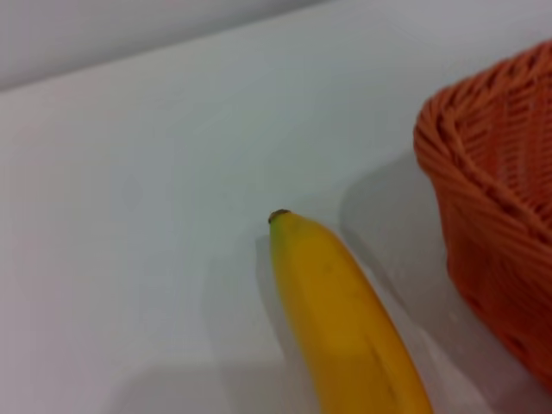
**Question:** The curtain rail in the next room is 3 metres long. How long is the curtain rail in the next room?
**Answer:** 3 metres

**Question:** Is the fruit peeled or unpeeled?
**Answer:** The visible part is unpeeled.

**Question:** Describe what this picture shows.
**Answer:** A yellow banana lies on a white surface beside a reddish-orange woven basket.

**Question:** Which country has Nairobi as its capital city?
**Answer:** Kenya

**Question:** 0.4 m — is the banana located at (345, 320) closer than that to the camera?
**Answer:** Yes

